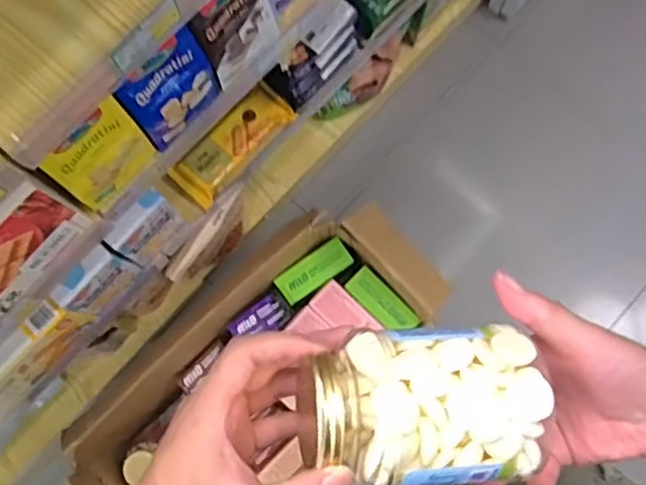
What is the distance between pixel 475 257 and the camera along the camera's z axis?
6.612ft

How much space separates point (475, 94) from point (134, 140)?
1244 millimetres

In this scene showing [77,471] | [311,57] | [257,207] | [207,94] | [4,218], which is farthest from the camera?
[257,207]

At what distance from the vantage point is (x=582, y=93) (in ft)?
5.24

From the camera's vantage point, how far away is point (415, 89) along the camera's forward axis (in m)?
1.80

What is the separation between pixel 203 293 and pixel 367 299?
0.41 meters

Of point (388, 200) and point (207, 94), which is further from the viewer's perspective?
point (388, 200)

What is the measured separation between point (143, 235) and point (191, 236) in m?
0.16

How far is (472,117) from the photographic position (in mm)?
1792

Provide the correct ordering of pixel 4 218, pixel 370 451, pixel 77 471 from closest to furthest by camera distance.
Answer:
1. pixel 370 451
2. pixel 4 218
3. pixel 77 471

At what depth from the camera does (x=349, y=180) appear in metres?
1.97

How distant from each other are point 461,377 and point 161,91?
0.45m

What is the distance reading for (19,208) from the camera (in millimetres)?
593

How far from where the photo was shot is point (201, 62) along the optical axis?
2.225 feet

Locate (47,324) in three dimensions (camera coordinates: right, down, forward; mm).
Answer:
(-356, 105, 860)

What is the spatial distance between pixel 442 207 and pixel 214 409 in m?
1.67

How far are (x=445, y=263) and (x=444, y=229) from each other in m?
0.12

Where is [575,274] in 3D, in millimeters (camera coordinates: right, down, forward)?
(704, 88, 1857)

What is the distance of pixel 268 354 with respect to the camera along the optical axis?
36.2 cm

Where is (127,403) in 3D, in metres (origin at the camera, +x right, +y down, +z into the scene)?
(-0.321, 0.264, 1.094)

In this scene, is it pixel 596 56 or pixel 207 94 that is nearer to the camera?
pixel 207 94

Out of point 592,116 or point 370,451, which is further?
point 592,116

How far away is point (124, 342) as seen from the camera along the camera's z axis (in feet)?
4.29
